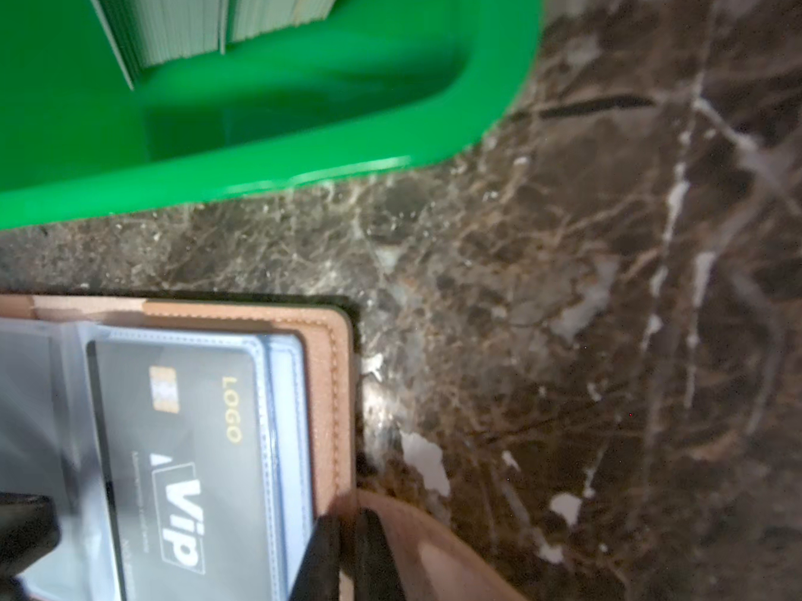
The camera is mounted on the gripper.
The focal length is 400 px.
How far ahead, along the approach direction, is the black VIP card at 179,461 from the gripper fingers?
Approx. 13 mm.
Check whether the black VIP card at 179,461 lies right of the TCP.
nope
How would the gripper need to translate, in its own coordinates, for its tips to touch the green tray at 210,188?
16 mm left, 77 mm up and 10 mm back to reach the green tray at 210,188.
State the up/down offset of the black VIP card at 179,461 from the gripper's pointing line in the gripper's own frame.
Roughly 8 mm up.
